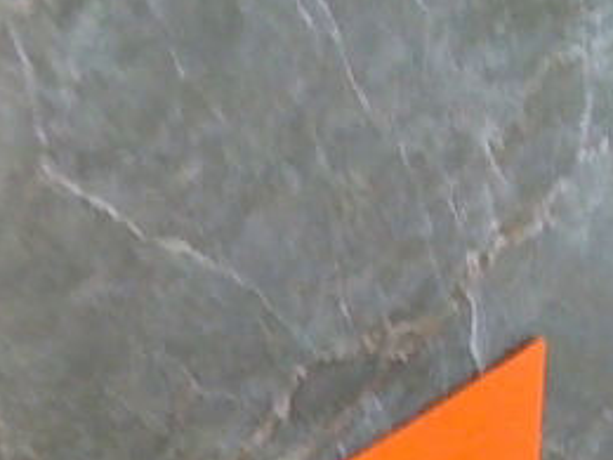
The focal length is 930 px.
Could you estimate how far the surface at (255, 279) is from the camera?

97 millimeters

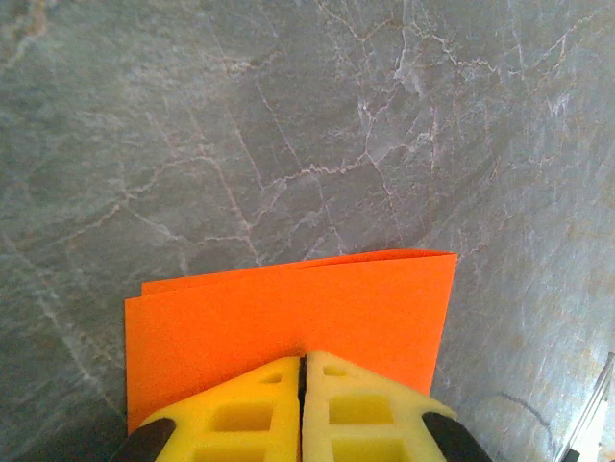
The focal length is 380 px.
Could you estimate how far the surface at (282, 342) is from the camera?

85 millimeters

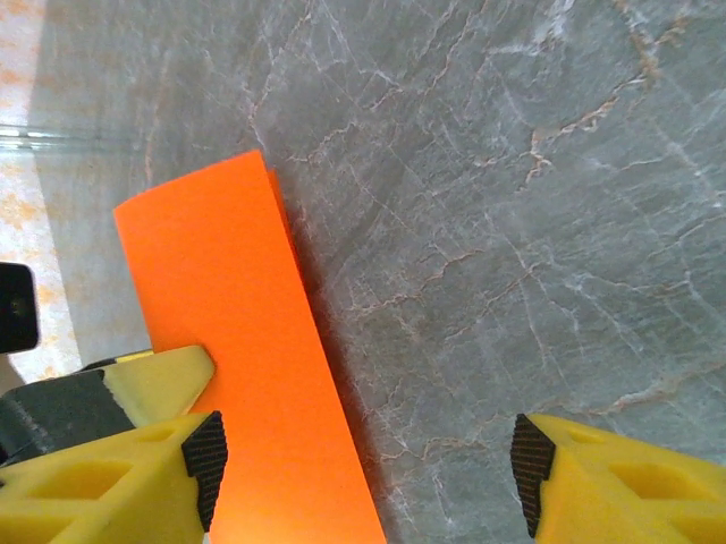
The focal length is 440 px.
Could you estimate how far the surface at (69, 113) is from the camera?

483 millimeters

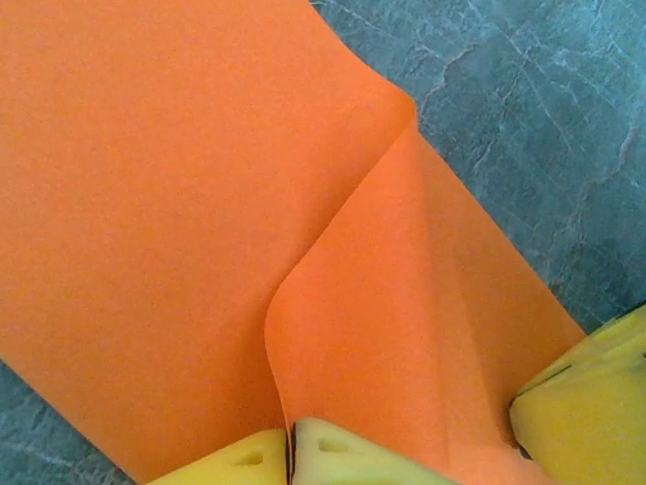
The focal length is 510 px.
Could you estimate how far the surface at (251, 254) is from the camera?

98 millimeters

